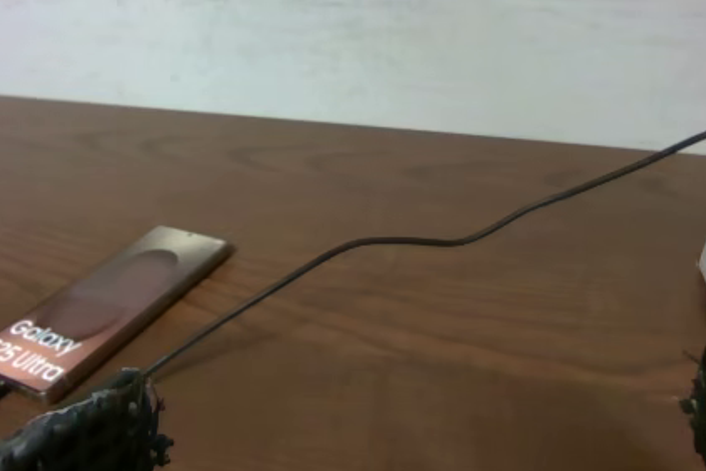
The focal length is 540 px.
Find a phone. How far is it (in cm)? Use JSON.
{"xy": [49, 349], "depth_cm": 32.1}
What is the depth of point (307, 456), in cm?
27.2
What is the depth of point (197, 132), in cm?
63.1
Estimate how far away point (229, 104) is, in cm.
66.7
